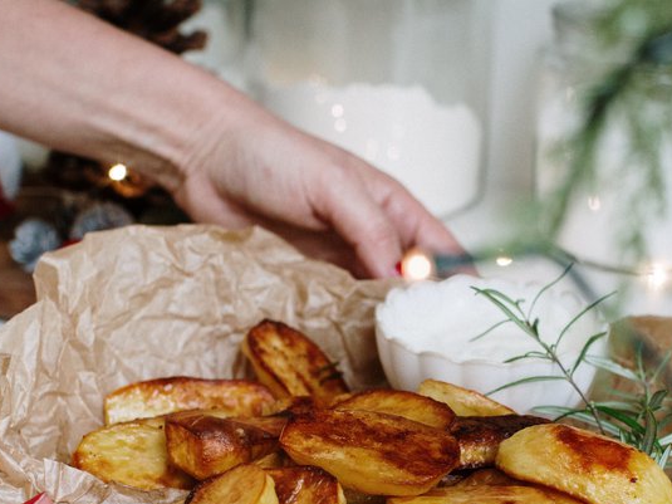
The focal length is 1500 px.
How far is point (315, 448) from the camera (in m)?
0.540
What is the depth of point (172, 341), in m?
0.674
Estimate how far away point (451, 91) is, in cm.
84.9
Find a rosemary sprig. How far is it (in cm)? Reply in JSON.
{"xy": [621, 406], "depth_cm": 60.9}
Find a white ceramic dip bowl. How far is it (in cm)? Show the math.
Location: (480, 346)
Opposite edges: (377, 328), (603, 353)
Span in the image = √((603 − 377)² + (353 − 328)²) = 227 px
Actual span ≈ 9.9 cm
Depth = focal length × actual span / span in the image = 1500 × 9.9 / 227 = 65.4 cm
